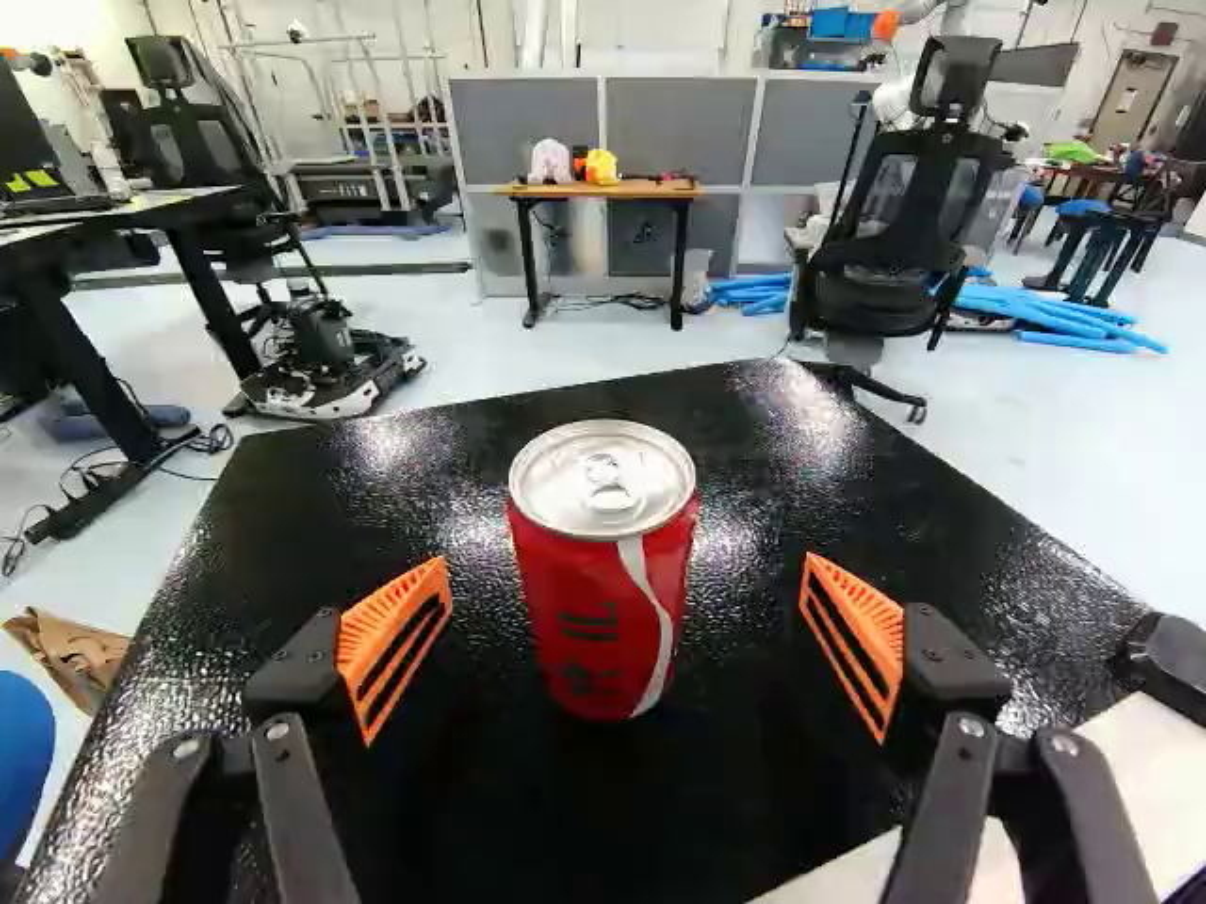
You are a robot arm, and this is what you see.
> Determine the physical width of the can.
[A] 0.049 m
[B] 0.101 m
A
